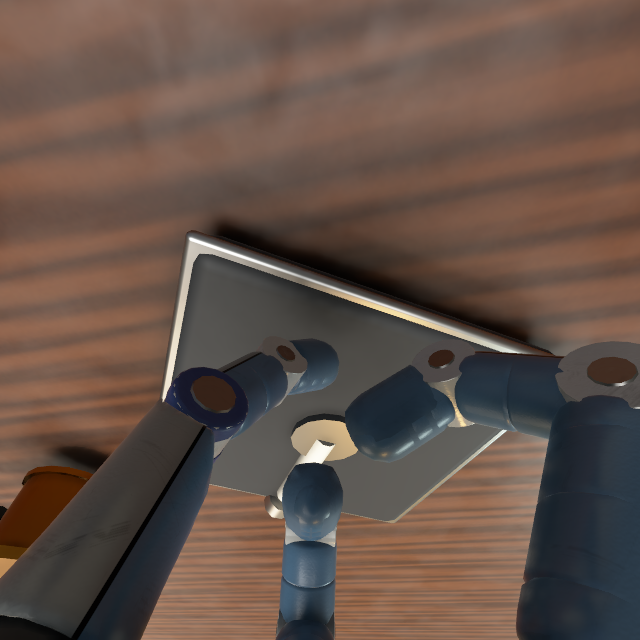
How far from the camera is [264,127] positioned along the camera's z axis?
130mm

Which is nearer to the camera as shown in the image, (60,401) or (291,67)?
(291,67)

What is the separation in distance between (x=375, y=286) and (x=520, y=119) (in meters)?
0.082

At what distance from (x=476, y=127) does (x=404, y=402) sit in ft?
0.336

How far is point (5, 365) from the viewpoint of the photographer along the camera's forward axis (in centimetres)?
21.3

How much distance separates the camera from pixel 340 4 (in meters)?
0.109

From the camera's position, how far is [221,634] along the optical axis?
0.615 metres

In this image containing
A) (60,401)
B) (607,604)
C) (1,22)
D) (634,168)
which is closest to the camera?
(607,604)

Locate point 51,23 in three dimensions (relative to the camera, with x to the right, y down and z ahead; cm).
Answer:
(-8.4, -9.3, 11.4)

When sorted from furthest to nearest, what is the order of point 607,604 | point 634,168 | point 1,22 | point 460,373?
point 634,168
point 1,22
point 460,373
point 607,604

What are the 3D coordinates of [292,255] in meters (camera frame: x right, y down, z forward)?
(-0.012, -0.029, 0.162)

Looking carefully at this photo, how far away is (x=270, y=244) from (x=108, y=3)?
0.090 m

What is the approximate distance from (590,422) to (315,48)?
126 millimetres

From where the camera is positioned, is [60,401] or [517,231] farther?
[60,401]

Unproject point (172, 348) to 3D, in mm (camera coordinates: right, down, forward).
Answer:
(-70, 13, 172)

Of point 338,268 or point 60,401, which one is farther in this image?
point 60,401

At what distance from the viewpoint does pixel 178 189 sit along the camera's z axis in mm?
145

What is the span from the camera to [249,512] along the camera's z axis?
32.3cm

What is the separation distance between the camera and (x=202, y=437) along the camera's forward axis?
0.071m

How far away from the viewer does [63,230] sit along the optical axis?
0.158 metres

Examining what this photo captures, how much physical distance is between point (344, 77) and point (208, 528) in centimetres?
37.7

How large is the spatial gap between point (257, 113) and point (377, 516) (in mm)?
266

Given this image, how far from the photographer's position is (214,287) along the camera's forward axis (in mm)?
146
